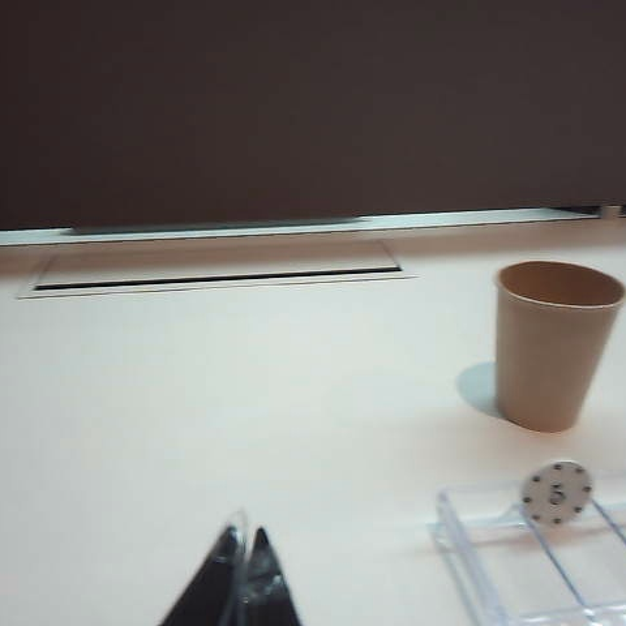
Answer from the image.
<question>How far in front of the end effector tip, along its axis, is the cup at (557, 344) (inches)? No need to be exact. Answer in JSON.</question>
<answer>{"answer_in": 9}</answer>
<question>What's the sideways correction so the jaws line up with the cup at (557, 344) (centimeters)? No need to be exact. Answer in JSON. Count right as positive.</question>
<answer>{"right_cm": 15}</answer>
